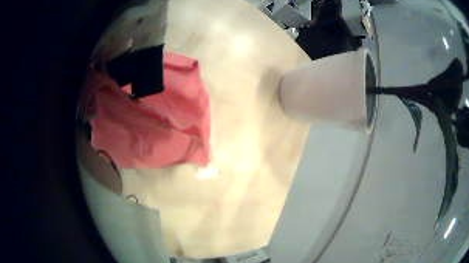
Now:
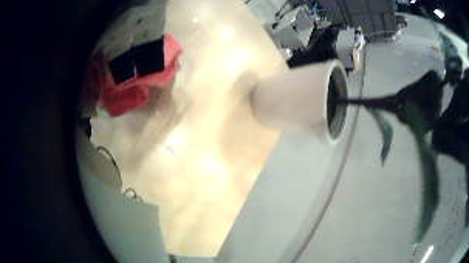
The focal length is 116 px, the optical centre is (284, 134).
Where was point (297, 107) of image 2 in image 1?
[335, 103]
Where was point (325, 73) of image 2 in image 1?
[360, 66]
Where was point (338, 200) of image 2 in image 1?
[369, 174]
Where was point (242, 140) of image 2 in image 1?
[278, 137]
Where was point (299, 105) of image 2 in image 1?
[336, 101]
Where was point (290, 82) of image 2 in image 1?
[318, 74]
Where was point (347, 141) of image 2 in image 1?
hidden
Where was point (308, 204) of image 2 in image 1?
[342, 181]
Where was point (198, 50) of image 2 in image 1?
[212, 61]
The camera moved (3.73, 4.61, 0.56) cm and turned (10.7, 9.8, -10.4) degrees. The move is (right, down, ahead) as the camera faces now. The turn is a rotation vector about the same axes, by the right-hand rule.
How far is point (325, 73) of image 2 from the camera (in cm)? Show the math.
Same point in image 1: (360, 66)
Lens distortion: too large to triangulate
Depth by eye ≈ 18.0 cm
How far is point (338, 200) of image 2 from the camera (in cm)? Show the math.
Same point in image 1: (369, 174)
Lens distortion: too large to triangulate
Depth by eye ≈ 56.9 cm
